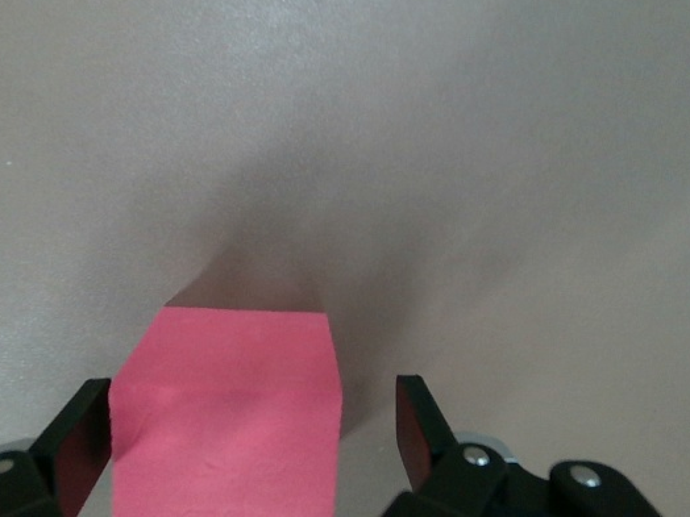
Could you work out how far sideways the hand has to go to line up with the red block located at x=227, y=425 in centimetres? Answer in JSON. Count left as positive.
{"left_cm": 0.5}
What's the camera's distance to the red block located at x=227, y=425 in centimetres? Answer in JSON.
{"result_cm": 12.9}
